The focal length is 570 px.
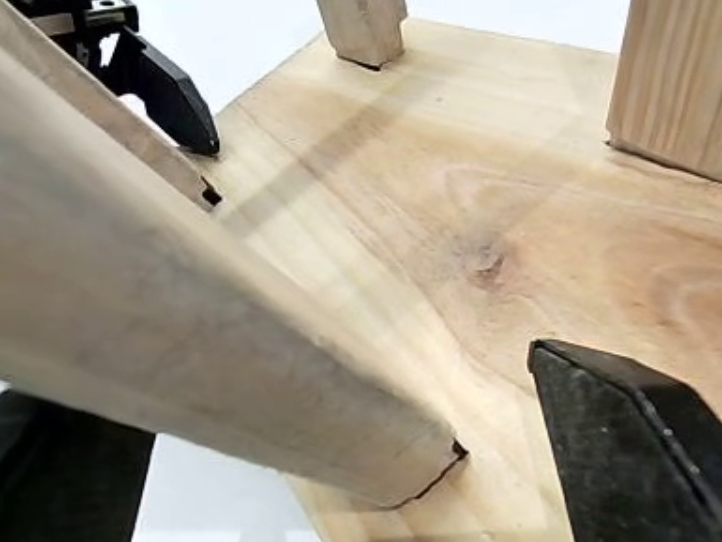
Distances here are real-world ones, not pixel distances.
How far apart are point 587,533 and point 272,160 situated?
0.179 metres

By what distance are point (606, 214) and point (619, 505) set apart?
8.5 centimetres

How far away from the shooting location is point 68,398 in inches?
2.31

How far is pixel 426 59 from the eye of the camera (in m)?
0.227

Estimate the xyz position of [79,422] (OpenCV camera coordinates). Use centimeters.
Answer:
(-3.4, 1.8, 6.6)

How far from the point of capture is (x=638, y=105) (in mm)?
144

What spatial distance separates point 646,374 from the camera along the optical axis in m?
0.074

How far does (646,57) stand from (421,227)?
0.212ft

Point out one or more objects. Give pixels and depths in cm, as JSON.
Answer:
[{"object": "board", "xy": [559, 280], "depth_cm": 13.0}]

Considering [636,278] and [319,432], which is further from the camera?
[636,278]

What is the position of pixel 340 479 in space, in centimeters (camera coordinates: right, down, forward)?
(-0.3, 3.5, 9.4)

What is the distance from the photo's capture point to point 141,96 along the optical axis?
259mm

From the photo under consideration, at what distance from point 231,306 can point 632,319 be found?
0.286ft

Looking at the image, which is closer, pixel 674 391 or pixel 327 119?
pixel 674 391

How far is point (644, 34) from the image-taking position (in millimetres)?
137

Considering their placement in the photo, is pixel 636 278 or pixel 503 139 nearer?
pixel 636 278

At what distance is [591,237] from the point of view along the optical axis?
0.135m

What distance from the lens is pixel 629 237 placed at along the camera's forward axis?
0.431 ft
